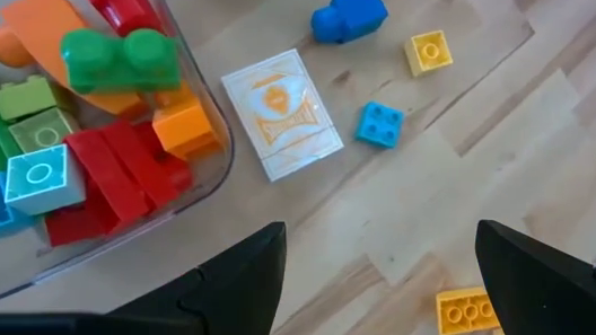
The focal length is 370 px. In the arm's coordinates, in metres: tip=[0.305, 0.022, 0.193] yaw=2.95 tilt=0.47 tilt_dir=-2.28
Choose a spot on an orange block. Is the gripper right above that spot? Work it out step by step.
Orange block: at (40, 17)
Spot straight below the gripper: (303, 208)
Gap right in the image ≈ -0.179 m
Gap up in the image ≈ 0.129 m
Image right, in the arm's axes = (cos(yaw), sin(yaw)) = (cos(2.95), sin(2.95)) = (-0.982, 0.190)
Image up, in the arm's axes = (-sin(yaw), cos(yaw)) = (-0.190, -0.982)
Move = gap right * image right + gap up * image up = -0.179 * (-0.982, 0.190) + 0.129 * (-0.190, -0.982) = (0.151, -0.161) m
Goal = tip + move = (0.305, 0.022) + (0.151, -0.161) = (0.456, -0.139) m
Distance to move = sqrt(0.151^2 + (-0.161)^2) = 0.221 m
Lined up (within 0.02 m)? 0.221 >= 0.02, so no
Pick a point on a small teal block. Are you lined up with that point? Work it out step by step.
Small teal block: at (45, 181)
Spot straight below the gripper: (303, 208)
Gap right in the image ≈ -0.157 m
Gap up in the image ≈ 0.021 m
Image right, in the arm's axes = (cos(yaw), sin(yaw)) = (cos(2.95), sin(2.95)) = (-0.982, 0.190)
Image up, in the arm's axes = (-sin(yaw), cos(yaw)) = (-0.190, -0.982)
Move = gap right * image right + gap up * image up = -0.157 * (-0.982, 0.190) + 0.021 * (-0.190, -0.982) = (0.150, -0.050) m
Goal = tip + move = (0.305, 0.022) + (0.150, -0.050) = (0.455, -0.028) m
Distance to move = sqrt(0.150^2 + (-0.050)^2) = 0.158 m
Lined up (within 0.02 m)? 0.158 >= 0.02, so no
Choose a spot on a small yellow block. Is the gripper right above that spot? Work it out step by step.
Small yellow block: at (427, 47)
Spot straight below the gripper: (303, 208)
Gap right in the image ≈ 0.107 m
Gap up in the image ≈ 0.143 m
Image right, in the arm's axes = (cos(yaw), sin(yaw)) = (cos(2.95), sin(2.95)) = (-0.982, 0.190)
Image up, in the arm's axes = (-sin(yaw), cos(yaw)) = (-0.190, -0.982)
Move = gap right * image right + gap up * image up = 0.107 * (-0.982, 0.190) + 0.143 * (-0.190, -0.982) = (-0.132, -0.120) m
Goal = tip + move = (0.305, 0.022) + (-0.132, -0.120) = (0.173, -0.098) m
Distance to move = sqrt((-0.132)^2 + (-0.120)^2) = 0.178 m
Lined up (within 0.02 m)? 0.178 >= 0.02, so no
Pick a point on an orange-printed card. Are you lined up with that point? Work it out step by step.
Orange-printed card: at (273, 95)
Spot straight below the gripper: (303, 208)
Gap right in the image ≈ -0.027 m
Gap up in the image ≈ 0.092 m
Image right, in the arm's axes = (cos(yaw), sin(yaw)) = (cos(2.95), sin(2.95)) = (-0.982, 0.190)
Image up, in the arm's axes = (-sin(yaw), cos(yaw)) = (-0.190, -0.982)
Move = gap right * image right + gap up * image up = -0.027 * (-0.982, 0.190) + 0.092 * (-0.190, -0.982) = (0.009, -0.095) m
Goal = tip + move = (0.305, 0.022) + (0.009, -0.095) = (0.314, -0.073) m
Distance to move = sqrt(0.009^2 + (-0.095)^2) = 0.095 m
Lined up (within 0.02 m)? 0.095 >= 0.02, so no
